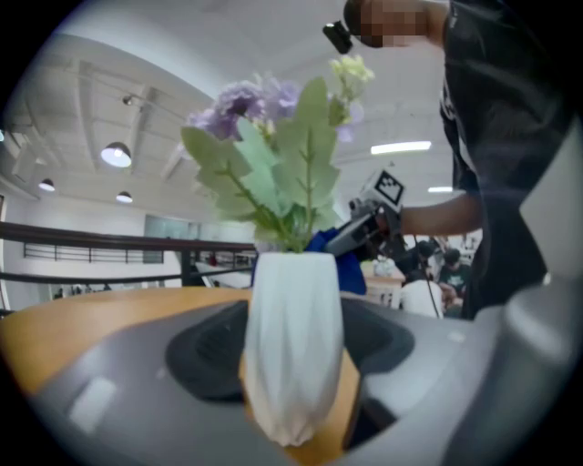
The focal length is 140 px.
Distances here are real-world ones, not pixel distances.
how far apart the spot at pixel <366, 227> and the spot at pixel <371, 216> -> About 2.1 centimetres apart.
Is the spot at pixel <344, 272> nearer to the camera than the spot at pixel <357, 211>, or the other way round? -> Pretty sure it's the spot at pixel <344, 272>.
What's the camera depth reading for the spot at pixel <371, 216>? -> 20.9 centimetres from the camera.
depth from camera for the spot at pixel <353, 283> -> The spot at pixel <353, 283> sits about 21.7 centimetres away.
